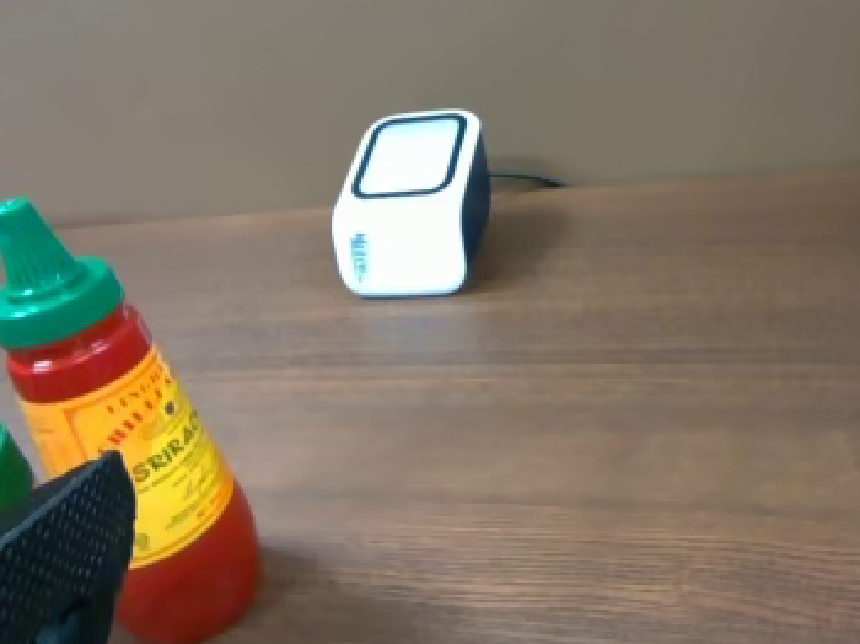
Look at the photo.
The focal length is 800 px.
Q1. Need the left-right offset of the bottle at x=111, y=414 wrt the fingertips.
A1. left 0.137 meters

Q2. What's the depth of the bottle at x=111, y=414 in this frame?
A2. 0.266 meters

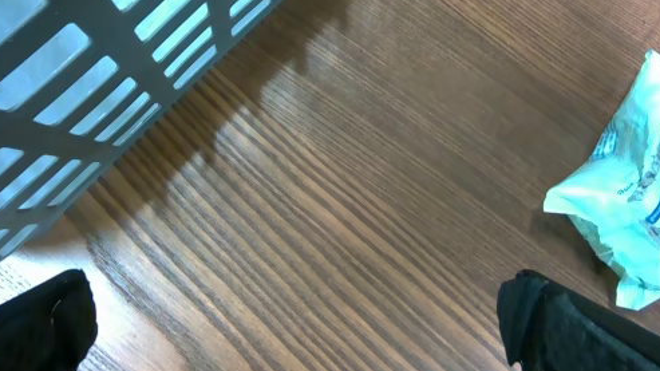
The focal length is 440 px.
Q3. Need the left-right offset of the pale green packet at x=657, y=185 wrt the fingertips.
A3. right 0.178 meters

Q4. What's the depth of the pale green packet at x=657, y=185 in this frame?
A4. 0.215 meters

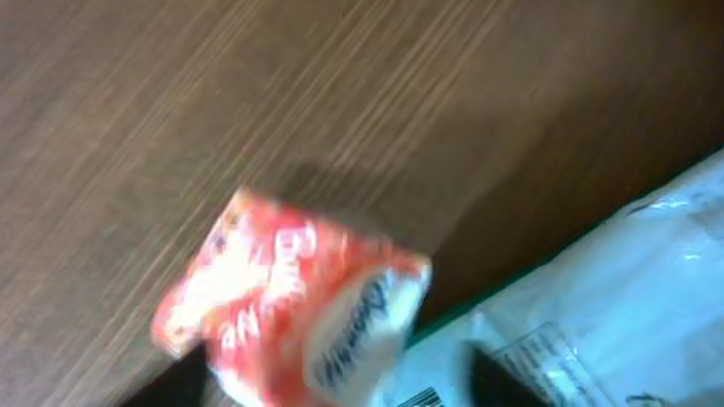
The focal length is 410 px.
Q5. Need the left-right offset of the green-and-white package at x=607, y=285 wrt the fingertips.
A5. right 0.076 meters

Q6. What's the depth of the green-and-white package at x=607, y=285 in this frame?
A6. 0.115 meters

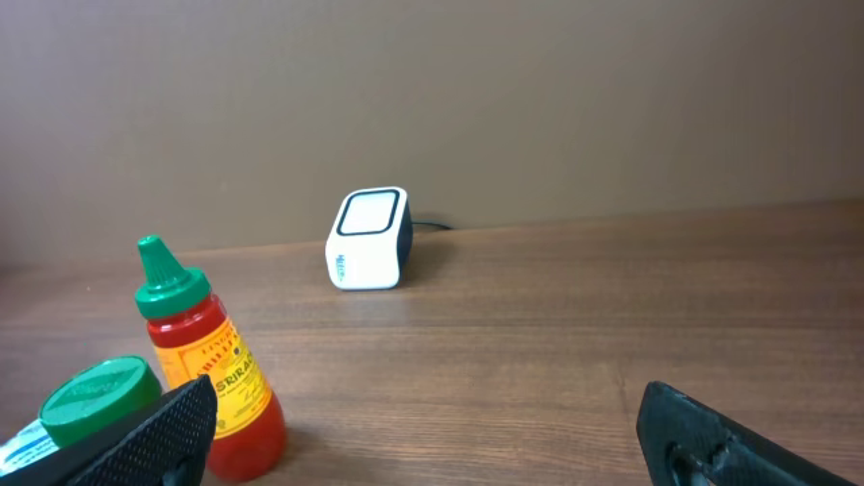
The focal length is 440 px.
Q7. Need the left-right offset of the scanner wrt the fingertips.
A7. left 0.072 meters

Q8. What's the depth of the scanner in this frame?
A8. 0.509 meters

